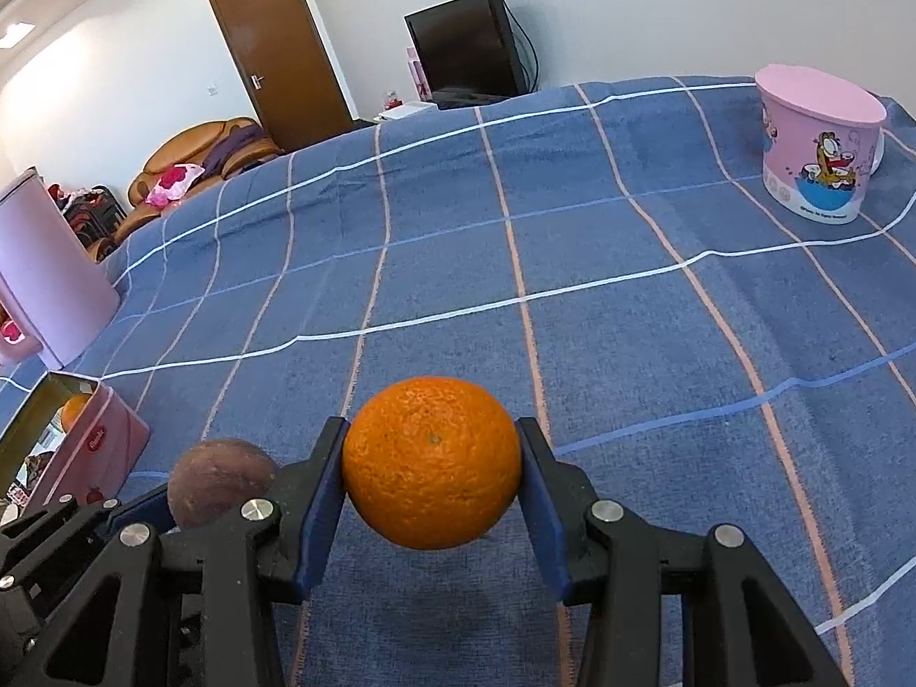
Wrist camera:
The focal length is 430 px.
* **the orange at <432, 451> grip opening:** 1.7 inches
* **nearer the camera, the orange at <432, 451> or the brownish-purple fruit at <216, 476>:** the orange
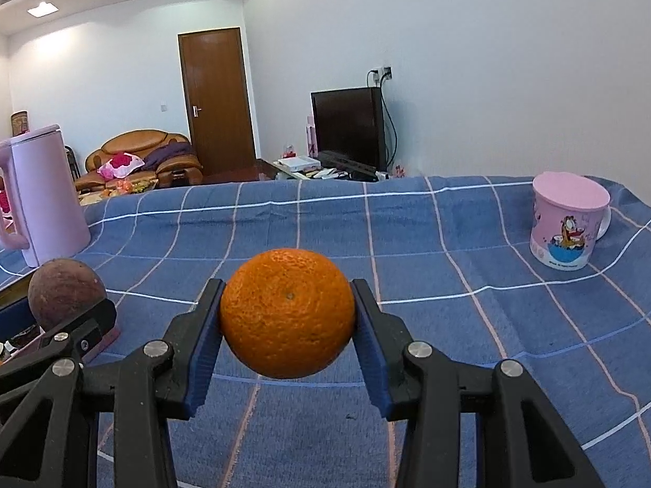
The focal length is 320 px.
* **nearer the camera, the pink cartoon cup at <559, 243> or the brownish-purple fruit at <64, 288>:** the brownish-purple fruit
